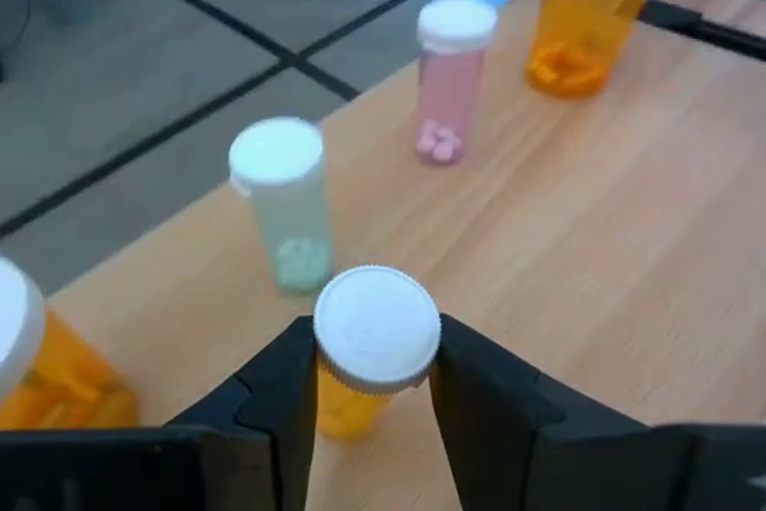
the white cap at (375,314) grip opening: 2.5 cm
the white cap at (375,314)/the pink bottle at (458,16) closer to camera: the white cap
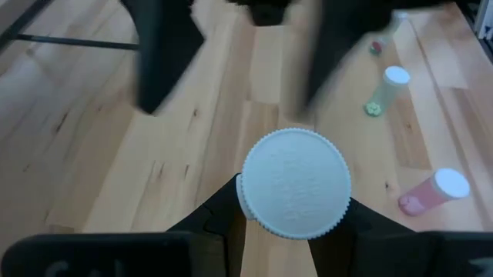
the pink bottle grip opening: 2.5 cm
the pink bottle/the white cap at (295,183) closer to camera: the white cap
